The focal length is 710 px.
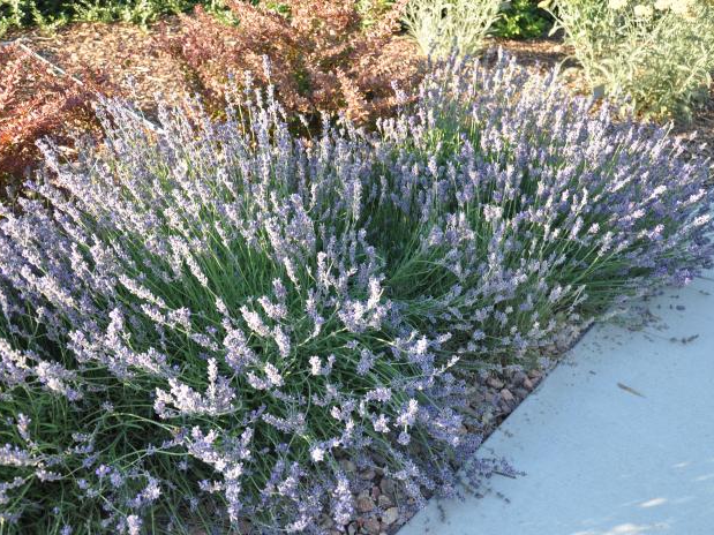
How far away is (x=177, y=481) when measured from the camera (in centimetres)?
215

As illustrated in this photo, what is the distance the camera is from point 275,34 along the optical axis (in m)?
3.85

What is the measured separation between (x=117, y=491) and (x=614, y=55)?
4587 mm

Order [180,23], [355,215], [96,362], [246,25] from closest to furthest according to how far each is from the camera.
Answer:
[96,362]
[355,215]
[246,25]
[180,23]

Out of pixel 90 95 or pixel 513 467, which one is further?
pixel 90 95

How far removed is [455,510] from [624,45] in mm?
3941

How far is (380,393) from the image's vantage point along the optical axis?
210 cm

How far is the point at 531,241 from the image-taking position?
3.04 m

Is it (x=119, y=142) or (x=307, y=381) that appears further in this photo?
(x=119, y=142)

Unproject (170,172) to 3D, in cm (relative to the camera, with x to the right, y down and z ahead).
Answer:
(-79, -40, 301)

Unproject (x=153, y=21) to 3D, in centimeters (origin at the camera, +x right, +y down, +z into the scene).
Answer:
(-186, -225, 651)

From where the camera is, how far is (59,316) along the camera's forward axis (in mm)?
2399

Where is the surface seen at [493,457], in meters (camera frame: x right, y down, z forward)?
(0.47, 0.66, 2.48)

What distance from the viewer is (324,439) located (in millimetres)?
2275

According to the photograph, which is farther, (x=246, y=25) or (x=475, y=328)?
(x=246, y=25)

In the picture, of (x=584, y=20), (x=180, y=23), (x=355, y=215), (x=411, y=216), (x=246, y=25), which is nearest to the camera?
(x=355, y=215)

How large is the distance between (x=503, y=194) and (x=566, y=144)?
648 millimetres

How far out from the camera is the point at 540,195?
10.0ft

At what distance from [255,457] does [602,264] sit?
164cm

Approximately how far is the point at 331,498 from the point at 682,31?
430 centimetres

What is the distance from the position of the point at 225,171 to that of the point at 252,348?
89cm

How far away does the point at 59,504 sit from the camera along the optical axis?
1998mm

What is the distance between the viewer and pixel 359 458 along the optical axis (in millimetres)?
2250
